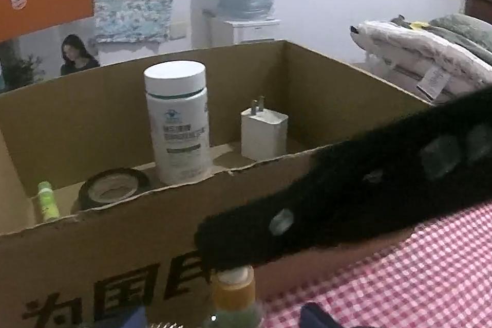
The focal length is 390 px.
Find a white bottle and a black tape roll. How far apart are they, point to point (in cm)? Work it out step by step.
White bottle: pixel (176, 86), depth ≈ 29.2 cm
Black tape roll: pixel (111, 186), depth ≈ 34.0 cm
Difference in the image plane ≈ 9.9 cm
Depth difference = 34.0 - 29.2 = 4.8 cm
Straight-line distance = √(difference in the image plane² + depth difference²) = √(9.9² + 4.8²) = 11.0 cm
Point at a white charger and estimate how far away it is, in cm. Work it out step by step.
Position in the image: (262, 125)
Edges: (241, 128), (287, 128)
Size in pixels = 287 - 241 = 46 px
True size ≈ 4.5 cm
Depth = focal length × true size / size in pixels = 390 × 4.5 / 46 = 38.2 cm
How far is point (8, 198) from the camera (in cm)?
27.6
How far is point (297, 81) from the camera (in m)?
0.38
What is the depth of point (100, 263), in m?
0.17
